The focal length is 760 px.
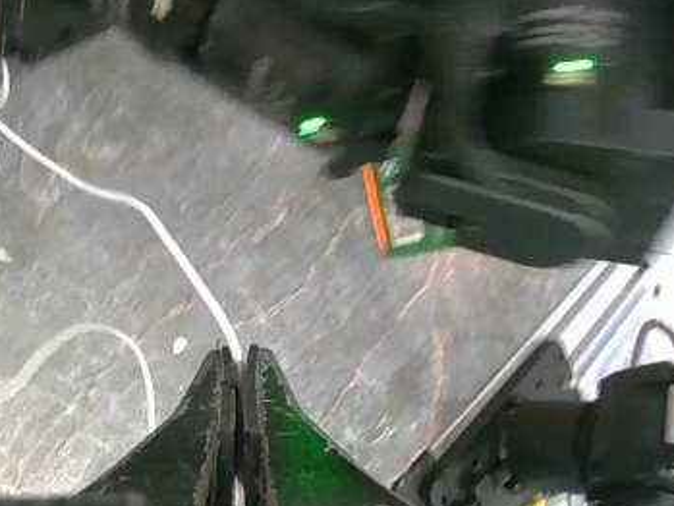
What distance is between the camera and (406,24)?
7.50 inches

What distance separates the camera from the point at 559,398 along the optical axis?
0.598m

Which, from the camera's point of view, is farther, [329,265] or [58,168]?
[329,265]

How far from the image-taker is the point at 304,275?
1.442 feet

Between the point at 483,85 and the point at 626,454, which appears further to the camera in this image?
the point at 626,454

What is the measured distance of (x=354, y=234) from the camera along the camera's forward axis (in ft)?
1.560

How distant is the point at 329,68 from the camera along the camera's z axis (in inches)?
8.04

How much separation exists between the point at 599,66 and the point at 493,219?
4.7 centimetres

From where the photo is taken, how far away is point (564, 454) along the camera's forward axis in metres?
0.495

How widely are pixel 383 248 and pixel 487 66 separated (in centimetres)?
28.6

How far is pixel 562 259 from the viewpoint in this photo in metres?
0.216

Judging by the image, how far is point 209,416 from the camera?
0.347 feet

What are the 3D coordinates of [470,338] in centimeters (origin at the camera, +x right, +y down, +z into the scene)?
(9.3, 6.1, 54.7)

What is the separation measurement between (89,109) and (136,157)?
0.032 metres

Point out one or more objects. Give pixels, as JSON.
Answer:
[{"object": "white strand", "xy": [130, 201]}]

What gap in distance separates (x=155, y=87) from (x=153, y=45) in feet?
0.543

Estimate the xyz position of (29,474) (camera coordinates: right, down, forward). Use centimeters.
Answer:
(-13.0, 9.4, 30.6)
